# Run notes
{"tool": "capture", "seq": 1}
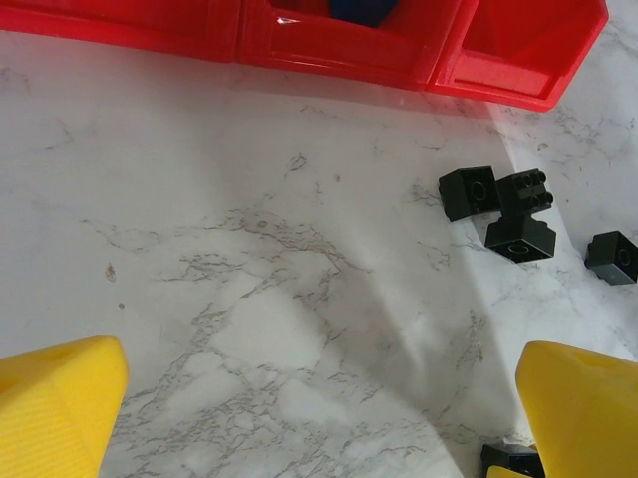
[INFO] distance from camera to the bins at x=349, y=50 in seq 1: 21.6 cm
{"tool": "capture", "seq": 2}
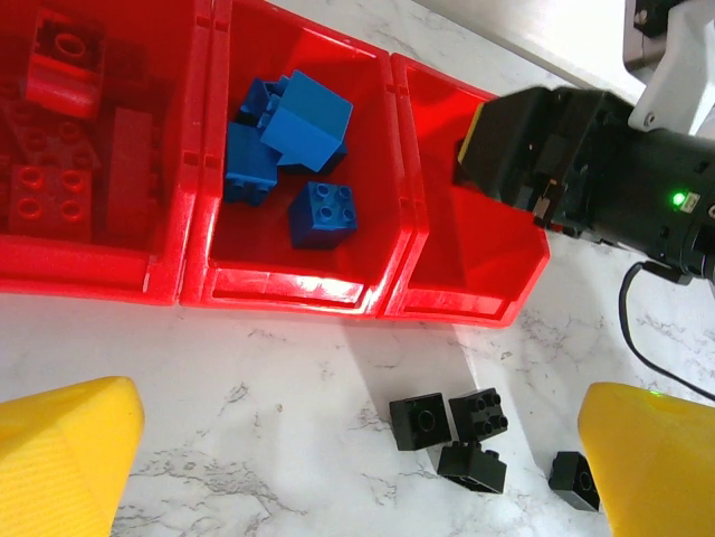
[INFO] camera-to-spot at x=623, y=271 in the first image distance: 30.0 cm
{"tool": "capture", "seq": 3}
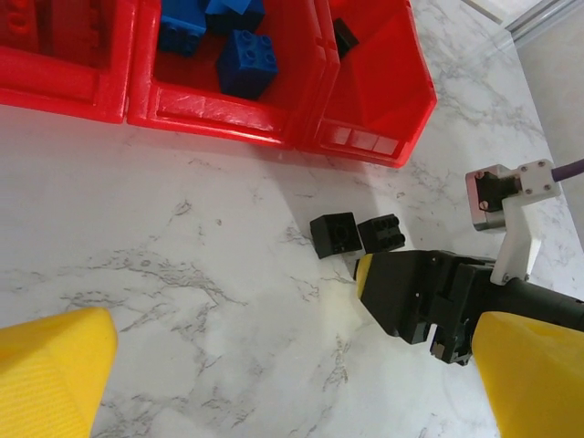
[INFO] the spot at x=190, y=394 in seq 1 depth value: 18.5 cm
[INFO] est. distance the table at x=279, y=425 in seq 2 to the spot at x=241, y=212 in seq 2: 13.8 cm
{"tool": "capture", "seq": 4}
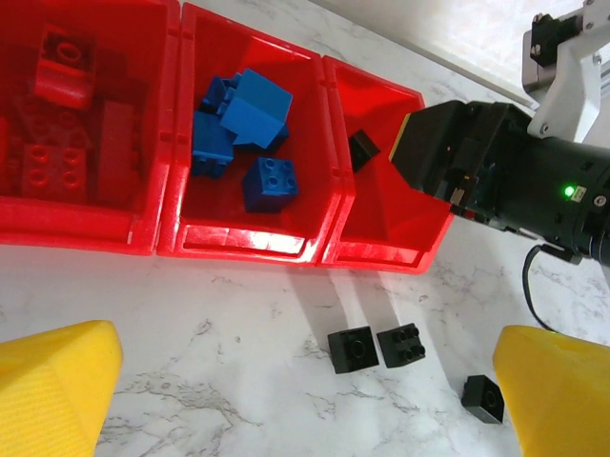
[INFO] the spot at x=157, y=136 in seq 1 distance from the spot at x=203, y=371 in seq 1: 12.2 cm
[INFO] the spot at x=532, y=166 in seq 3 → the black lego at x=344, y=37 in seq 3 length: 21.4 cm
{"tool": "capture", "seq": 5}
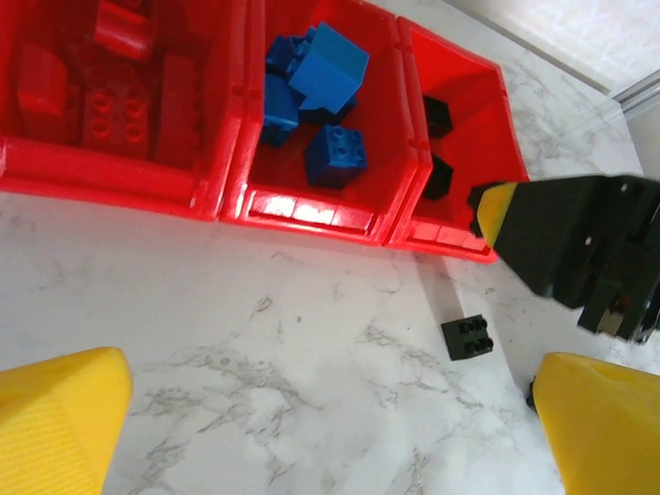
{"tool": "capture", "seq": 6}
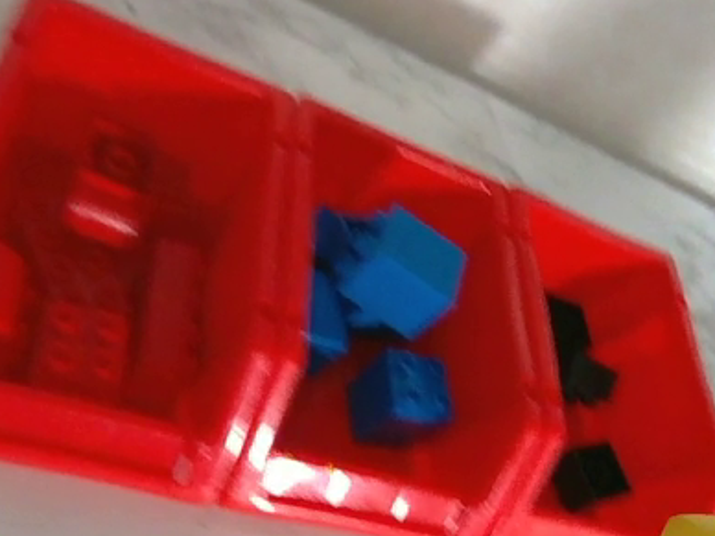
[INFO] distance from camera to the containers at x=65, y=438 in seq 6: 23.8 cm
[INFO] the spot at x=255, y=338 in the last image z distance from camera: 25.1 cm
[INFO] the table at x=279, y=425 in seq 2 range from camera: 26.0 cm
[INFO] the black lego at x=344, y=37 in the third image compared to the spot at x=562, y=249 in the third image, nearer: the black lego at x=344, y=37 in the third image
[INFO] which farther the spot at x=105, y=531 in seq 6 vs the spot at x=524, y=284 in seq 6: the spot at x=524, y=284 in seq 6
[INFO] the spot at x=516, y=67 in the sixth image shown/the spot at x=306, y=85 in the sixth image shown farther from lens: the spot at x=516, y=67 in the sixth image shown
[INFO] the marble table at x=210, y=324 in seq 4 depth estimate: 27.1 cm
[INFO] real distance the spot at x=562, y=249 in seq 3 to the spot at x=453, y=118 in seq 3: 27.1 cm
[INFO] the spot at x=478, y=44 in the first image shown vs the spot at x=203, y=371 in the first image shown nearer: the spot at x=203, y=371 in the first image shown
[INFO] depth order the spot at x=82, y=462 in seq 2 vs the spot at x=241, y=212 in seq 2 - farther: the spot at x=241, y=212 in seq 2
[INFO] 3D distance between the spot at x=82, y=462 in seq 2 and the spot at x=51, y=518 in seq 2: 0.9 cm
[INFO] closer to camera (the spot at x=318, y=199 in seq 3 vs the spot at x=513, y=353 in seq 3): the spot at x=513, y=353 in seq 3
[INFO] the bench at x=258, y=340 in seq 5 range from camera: 26.2 cm
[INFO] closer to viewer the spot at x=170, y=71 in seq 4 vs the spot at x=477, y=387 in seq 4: the spot at x=170, y=71 in seq 4
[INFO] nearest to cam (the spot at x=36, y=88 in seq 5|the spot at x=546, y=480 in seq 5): the spot at x=36, y=88 in seq 5
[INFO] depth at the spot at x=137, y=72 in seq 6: 31.0 cm
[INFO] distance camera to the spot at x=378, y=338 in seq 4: 33.3 cm
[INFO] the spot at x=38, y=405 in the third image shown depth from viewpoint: 6.9 cm
